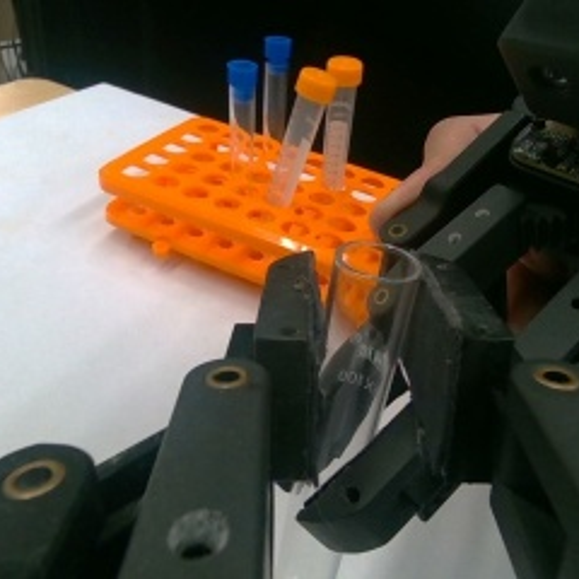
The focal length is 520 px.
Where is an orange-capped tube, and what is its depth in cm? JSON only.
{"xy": [314, 83], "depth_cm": 27.3}
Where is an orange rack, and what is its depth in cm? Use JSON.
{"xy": [186, 203], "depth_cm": 31.2}
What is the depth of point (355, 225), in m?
0.32
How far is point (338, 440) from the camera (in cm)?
9.3
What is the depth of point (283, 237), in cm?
29.8
